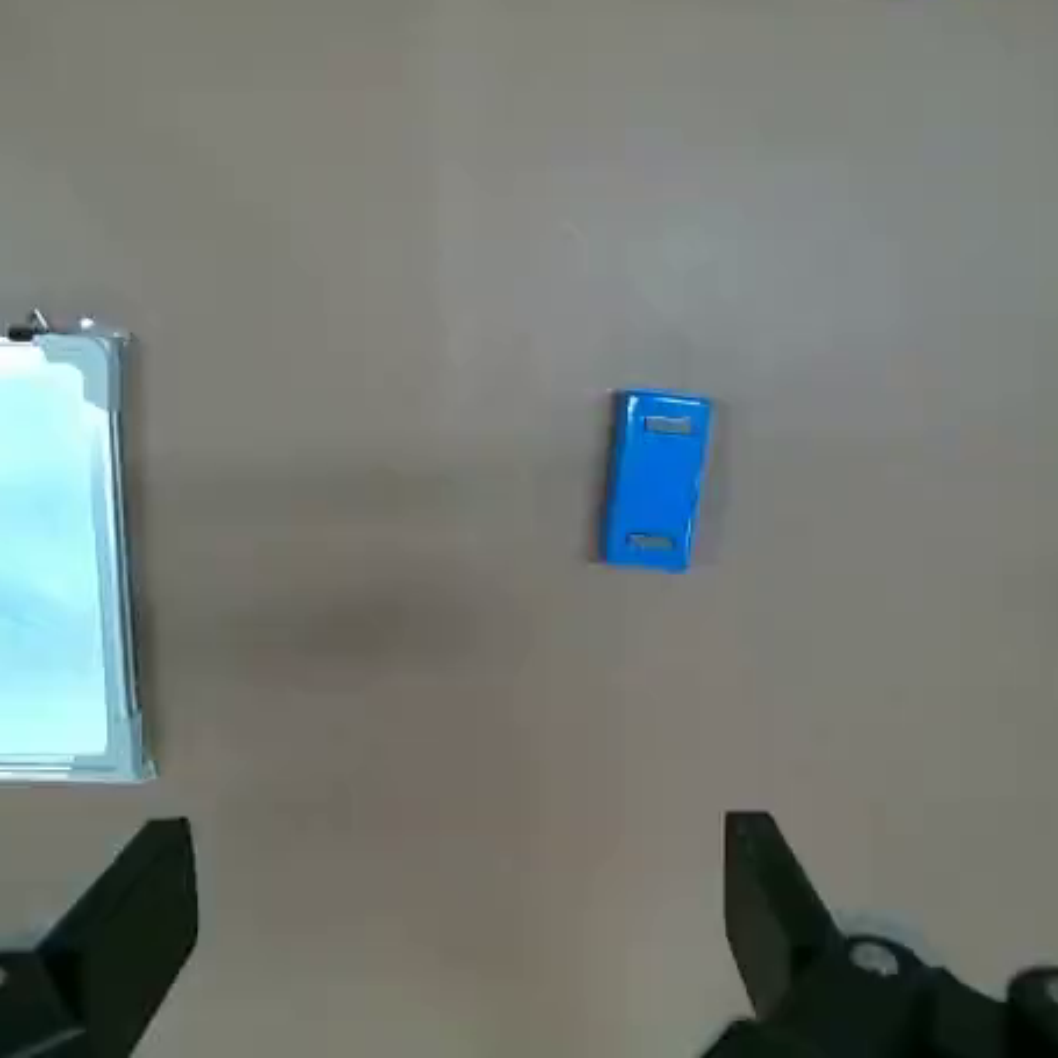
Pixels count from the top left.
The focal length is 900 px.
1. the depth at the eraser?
about 21.6 in
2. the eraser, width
about 2.4 in
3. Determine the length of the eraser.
about 4.3 in
